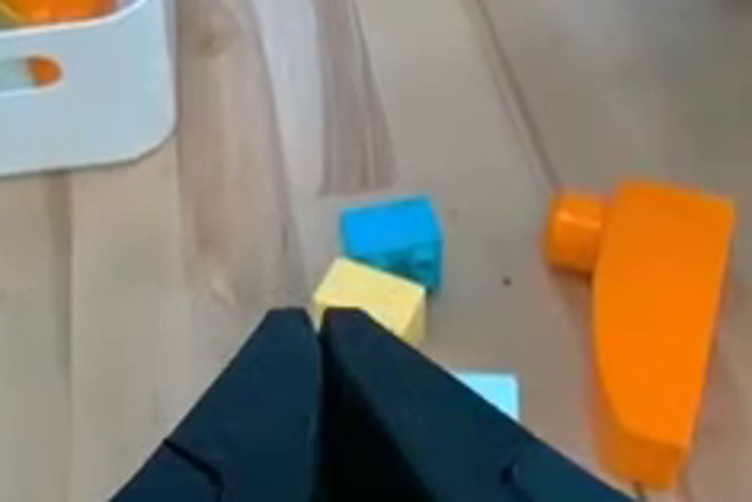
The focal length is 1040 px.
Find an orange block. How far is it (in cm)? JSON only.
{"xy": [641, 238], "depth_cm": 33.6}
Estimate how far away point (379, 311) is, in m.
0.331
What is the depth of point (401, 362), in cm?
9.0
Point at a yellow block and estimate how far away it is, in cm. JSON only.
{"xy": [356, 276], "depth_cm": 34.0}
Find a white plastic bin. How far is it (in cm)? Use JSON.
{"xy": [88, 119], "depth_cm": 40.7}
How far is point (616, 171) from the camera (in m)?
0.395
